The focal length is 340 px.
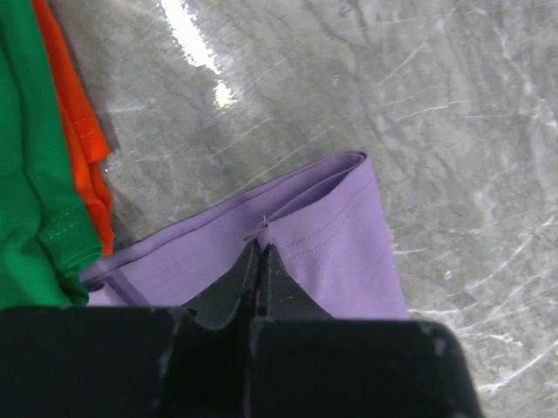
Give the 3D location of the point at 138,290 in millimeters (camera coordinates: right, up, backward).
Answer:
(-76, -43, -185)

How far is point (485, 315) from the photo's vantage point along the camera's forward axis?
268 mm

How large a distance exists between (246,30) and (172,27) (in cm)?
3.4

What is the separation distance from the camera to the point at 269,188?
187 mm

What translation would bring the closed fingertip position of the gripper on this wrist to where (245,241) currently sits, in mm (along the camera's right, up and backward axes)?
(-12, 1, -42)

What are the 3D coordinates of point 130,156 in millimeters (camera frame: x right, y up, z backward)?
(-72, 27, -166)

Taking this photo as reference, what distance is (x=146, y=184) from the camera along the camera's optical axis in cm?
17.2

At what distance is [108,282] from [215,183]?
0.077m

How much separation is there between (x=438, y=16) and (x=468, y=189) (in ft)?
0.353

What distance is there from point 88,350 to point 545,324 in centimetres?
36.9

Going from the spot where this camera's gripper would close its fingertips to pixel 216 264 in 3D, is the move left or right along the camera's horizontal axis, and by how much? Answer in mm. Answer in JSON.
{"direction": "left", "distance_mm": 28}

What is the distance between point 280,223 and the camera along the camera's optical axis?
19.1cm

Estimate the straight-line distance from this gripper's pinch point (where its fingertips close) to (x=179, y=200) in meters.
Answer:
0.059

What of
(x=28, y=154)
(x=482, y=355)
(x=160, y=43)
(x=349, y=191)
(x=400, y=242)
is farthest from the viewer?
(x=482, y=355)

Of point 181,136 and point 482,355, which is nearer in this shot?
point 181,136

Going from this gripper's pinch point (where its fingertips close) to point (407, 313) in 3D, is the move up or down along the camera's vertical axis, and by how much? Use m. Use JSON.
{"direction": "down", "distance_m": 0.056}

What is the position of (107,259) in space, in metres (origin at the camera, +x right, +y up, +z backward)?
(-0.088, -0.025, -0.176)

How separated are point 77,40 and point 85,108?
30 mm

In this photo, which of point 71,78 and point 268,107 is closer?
point 71,78

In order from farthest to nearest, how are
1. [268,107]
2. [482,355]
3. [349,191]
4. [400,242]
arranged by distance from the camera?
[482,355] > [400,242] > [349,191] > [268,107]

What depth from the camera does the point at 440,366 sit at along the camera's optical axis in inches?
1.21

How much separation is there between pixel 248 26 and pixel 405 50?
8.6 cm

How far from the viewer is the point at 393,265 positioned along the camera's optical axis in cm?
22.6

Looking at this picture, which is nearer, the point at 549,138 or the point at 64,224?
the point at 64,224

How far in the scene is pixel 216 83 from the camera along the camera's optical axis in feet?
0.541

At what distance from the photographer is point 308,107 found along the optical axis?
18.0 cm

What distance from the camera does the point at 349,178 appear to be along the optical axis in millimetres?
192
